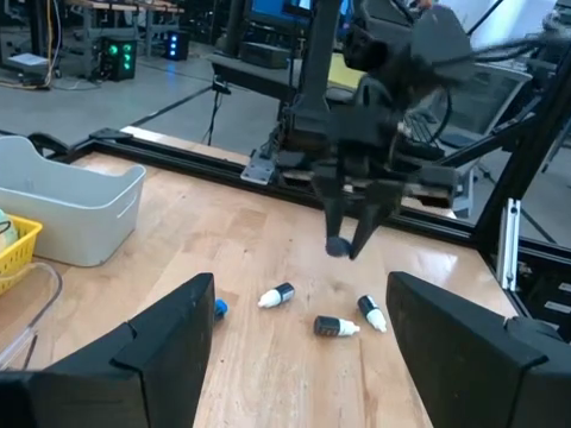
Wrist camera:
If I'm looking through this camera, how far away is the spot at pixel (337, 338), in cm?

42.0 cm

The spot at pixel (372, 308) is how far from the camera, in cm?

45.9 cm

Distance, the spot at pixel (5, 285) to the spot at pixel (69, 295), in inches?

2.3 in

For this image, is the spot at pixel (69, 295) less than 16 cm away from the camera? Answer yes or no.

No

